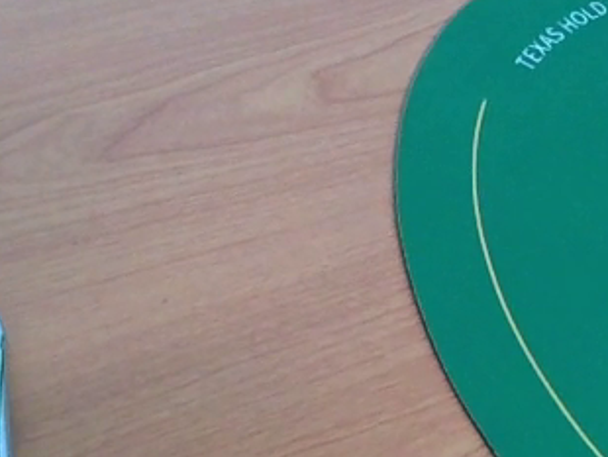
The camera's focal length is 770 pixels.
Is it the case that the point at column 110, row 12 is closer to the camera than the point at column 287, row 187? Reply YES or NO.

NO

What distance is the point at column 222, row 157 from the camera at? Report lengths in centimetres.

Seen from the camera, the point at column 222, row 157 lies at a depth of 35.0 centimetres.

am i right that the point at column 28, row 185 is further from camera than the point at column 230, row 22
Reply YES or NO.

NO

The point at column 287, row 187 is how far from the point at column 563, row 181? Report lengths in centimetres.

distance from the point at column 563, row 181 to the point at column 287, row 187 is roughly 13.2 centimetres

camera to the point at column 563, row 181 longer than camera to the point at column 575, row 55? Reply YES or NO.

NO

